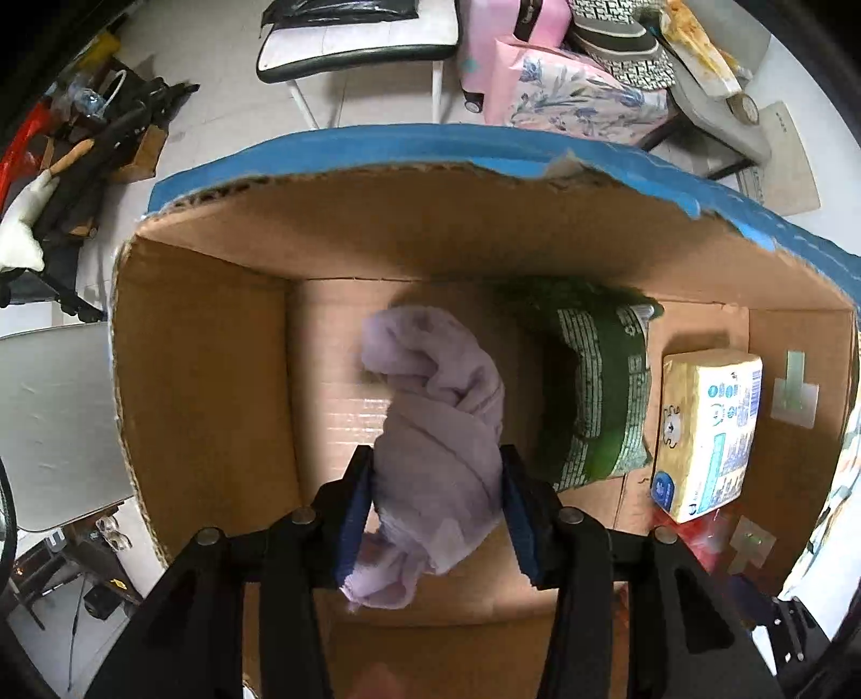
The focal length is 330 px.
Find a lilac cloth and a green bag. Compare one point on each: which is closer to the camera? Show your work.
Lilac cloth: pixel (436, 430), depth ≈ 9.6 cm
Green bag: pixel (597, 387), depth ≈ 11.8 cm
Comparison: 9.6 < 11.8
Answer: lilac cloth
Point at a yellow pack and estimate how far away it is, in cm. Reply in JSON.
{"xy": [705, 430], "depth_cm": 12.4}
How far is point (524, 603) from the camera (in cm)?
18.5
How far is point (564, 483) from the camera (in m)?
0.144
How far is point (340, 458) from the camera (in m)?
0.167
